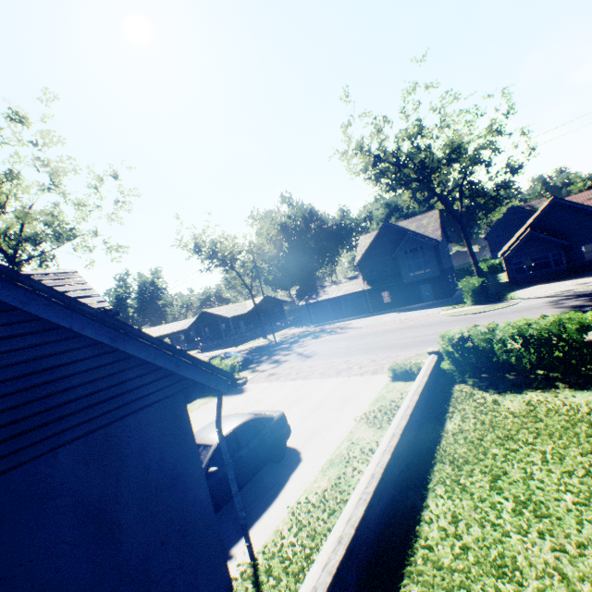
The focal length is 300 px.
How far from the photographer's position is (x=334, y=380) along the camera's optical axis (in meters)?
15.1

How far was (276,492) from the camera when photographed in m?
7.35

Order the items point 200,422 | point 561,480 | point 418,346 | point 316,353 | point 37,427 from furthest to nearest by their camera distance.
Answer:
point 316,353 > point 418,346 > point 200,422 > point 561,480 > point 37,427

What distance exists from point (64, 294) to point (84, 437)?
6.18 feet

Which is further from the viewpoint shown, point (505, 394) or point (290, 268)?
point (290, 268)

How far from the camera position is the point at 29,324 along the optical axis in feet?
12.0

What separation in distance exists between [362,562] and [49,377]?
5327mm

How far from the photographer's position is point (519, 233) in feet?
103

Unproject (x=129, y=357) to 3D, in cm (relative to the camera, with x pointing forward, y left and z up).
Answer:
(450, 254, -94)

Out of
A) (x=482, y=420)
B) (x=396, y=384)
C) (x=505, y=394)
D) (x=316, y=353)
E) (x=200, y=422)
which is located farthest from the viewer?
(x=316, y=353)

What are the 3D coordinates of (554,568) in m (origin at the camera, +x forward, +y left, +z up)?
(4.09, -3.57, -3.76)

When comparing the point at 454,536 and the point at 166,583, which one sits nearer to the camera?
the point at 166,583

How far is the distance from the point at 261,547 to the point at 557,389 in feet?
29.9

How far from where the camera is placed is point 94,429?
13.0 ft

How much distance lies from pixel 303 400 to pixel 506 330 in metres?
8.32

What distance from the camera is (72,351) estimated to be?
3949 millimetres

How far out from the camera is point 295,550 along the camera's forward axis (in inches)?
214

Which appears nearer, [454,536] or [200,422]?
[454,536]

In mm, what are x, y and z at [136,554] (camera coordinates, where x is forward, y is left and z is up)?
(4027, 2171, -3518)

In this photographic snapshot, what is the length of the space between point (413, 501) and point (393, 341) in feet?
49.1

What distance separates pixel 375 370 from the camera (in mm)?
14961

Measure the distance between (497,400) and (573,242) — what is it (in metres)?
30.1

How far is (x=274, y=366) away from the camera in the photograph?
73.2 feet
